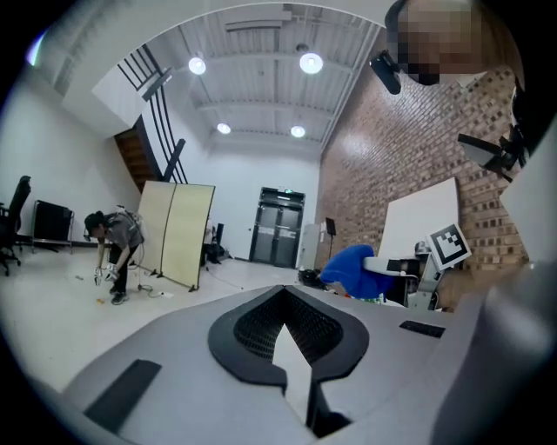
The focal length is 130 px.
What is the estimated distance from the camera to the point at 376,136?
1.759 m

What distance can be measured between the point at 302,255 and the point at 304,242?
451 mm

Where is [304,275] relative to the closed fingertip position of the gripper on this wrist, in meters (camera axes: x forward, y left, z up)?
(3.197, -0.572, -1.403)

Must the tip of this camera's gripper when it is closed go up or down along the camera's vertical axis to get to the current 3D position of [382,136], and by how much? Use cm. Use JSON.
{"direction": "up", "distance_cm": 142.8}

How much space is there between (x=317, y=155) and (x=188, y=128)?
562.1 cm

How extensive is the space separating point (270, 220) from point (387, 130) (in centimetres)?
469.2

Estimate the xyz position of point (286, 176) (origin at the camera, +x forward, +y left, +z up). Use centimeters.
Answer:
(556.4, -19.9, 197.1)

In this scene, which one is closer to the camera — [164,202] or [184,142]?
[164,202]

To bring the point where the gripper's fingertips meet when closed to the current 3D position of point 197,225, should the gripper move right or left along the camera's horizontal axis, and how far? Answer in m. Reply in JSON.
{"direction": "left", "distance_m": 1.428}

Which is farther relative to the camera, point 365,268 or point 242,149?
point 242,149

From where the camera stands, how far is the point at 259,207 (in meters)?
5.423

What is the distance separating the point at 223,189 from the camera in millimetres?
5322

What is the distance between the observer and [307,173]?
5626 mm

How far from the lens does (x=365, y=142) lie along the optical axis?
6.872 ft

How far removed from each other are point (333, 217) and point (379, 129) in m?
2.291

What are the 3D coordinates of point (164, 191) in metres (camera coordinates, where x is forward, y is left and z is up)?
(2.035, 2.280, 0.574)

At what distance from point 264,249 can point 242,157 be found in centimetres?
422.7

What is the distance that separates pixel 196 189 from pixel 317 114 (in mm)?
4802

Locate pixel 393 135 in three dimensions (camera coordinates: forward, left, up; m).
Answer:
(1.339, -1.592, 1.231)

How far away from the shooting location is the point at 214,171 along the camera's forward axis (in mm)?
5381

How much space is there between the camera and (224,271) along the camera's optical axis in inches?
127.70

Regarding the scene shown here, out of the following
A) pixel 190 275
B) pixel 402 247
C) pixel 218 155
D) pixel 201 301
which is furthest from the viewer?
pixel 218 155

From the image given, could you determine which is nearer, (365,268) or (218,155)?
(365,268)

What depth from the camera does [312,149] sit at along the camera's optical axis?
18.767 ft

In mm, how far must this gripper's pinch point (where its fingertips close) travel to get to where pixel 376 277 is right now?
210

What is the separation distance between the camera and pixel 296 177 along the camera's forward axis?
5.577 m

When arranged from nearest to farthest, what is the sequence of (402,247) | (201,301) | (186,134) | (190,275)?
(402,247) < (201,301) < (190,275) < (186,134)
